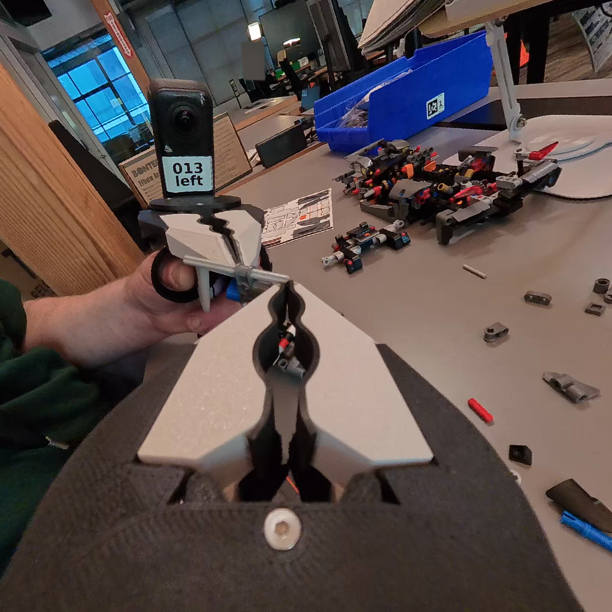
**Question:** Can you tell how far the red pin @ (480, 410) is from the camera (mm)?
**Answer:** 187 millimetres

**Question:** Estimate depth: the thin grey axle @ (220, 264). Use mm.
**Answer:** 154 millimetres

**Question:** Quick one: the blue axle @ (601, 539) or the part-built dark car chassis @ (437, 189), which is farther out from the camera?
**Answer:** the part-built dark car chassis

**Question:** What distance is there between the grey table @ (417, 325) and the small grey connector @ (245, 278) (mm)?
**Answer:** 161 millimetres

